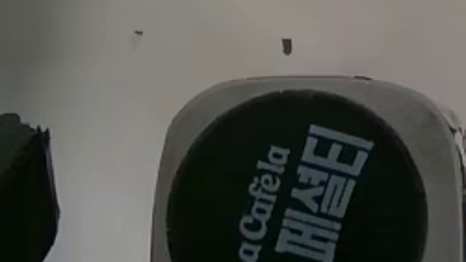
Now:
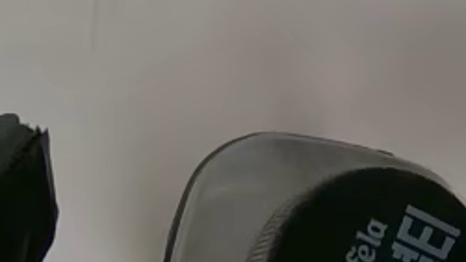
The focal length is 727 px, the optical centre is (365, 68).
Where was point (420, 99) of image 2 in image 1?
out of view
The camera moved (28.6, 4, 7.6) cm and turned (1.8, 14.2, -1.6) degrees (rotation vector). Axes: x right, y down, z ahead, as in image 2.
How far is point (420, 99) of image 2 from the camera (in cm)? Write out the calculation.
In image 1: out of view, so can't triangulate
Estimated depth ≈ 30.4 cm
